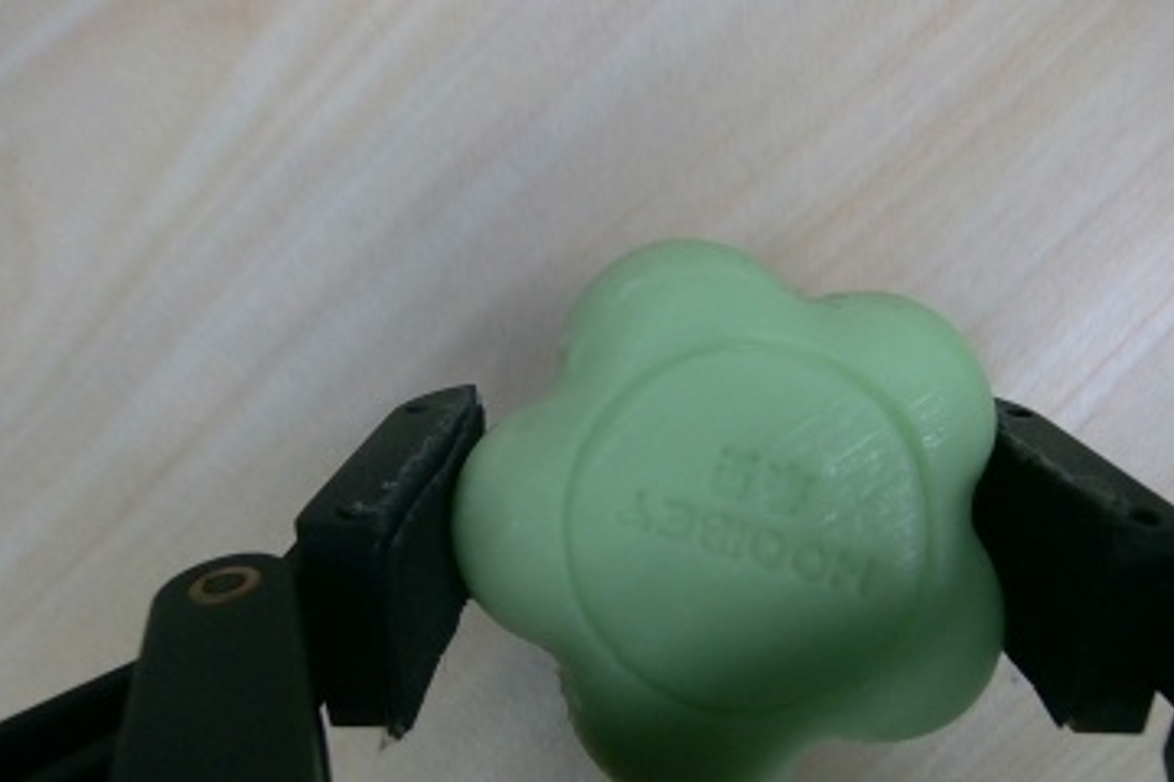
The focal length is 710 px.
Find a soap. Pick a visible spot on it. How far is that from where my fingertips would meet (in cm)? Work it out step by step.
Where the fingertips would meet: pixel (706, 438), depth ≈ 11.4 cm
Soap: pixel (715, 539), depth ≈ 7.3 cm
Ahead = object depth − fingertip depth = 7.3 − 11.4 = -4.1 cm
Right of the fingertips ≈ -0.2 cm
Down from the fingertips ≈ 0.8 cm
Straight-line distance = √(ahead² + right² + down²) = √((-4.1)² + (-0.2)² + 0.8²) = 4.2 cm
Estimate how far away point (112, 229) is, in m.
0.13
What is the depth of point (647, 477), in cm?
7.3
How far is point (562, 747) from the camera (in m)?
0.13
